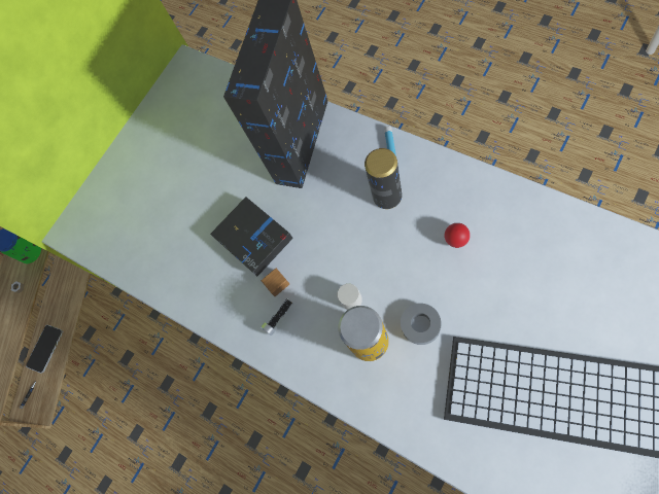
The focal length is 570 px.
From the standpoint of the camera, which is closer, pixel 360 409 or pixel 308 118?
pixel 360 409

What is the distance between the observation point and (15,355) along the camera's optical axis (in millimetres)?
1738

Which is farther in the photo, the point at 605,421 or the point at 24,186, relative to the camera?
the point at 24,186

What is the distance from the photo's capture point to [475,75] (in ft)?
6.79

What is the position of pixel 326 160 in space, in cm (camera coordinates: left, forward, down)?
(0.5, 107.8, -16.6)

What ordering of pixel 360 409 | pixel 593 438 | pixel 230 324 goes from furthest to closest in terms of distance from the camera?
1. pixel 230 324
2. pixel 360 409
3. pixel 593 438

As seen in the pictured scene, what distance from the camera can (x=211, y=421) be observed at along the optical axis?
180.9cm

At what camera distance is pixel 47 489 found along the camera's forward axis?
1.83 metres

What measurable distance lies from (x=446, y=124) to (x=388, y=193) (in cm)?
116.5

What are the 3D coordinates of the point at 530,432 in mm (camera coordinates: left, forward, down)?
(-299, 841, 276)

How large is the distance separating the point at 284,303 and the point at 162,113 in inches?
20.10

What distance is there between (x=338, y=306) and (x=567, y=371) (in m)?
0.38

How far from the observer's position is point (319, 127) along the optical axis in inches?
43.34

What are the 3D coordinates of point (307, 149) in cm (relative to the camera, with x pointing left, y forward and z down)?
(4.1, 105.3, -18.1)

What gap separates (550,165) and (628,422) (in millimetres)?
1242

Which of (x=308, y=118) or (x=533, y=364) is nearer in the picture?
(x=533, y=364)

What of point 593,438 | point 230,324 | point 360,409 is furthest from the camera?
point 230,324

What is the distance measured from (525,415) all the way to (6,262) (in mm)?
1703

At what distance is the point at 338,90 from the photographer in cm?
215.6

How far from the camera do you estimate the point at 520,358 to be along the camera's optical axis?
0.88 m

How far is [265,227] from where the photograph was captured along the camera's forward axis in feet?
3.35

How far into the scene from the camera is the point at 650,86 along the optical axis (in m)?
1.93

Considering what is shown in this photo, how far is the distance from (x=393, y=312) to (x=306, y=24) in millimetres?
1691
